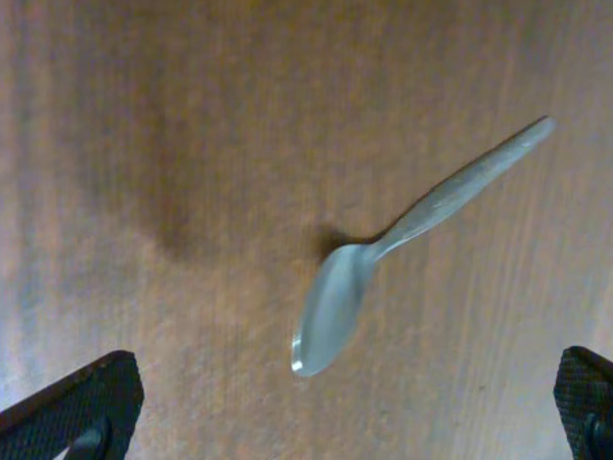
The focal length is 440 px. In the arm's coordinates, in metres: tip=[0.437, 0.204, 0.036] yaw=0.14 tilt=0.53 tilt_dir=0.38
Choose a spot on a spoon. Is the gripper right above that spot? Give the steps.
Spoon: pixel (333, 299)
Where the gripper would land: (272, 284)
Error right in the picture ≈ 0.019 m
Error up in the picture ≈ -0.009 m
Picture right, in the arm's axes = (cos(yaw), sin(yaw)) = (cos(0.14), sin(0.14)) = (0.990, 0.140)
Picture up, in the arm's axes = (-sin(yaw), cos(yaw)) = (-0.140, 0.990)
Move = error right · picture right + error up · picture up = 0.019 · (0.990, 0.140) + (-0.009) · (-0.140, 0.990) = (0.020, -0.006) m
Target = tip + move = (0.437, 0.204) + (0.020, -0.006) = (0.457, 0.198) m
Distance to move = √(0.020² + (-0.006)²) = 0.021 m
Lined up (within 0.02 m)? 0.021 ≥ 0.02, so no
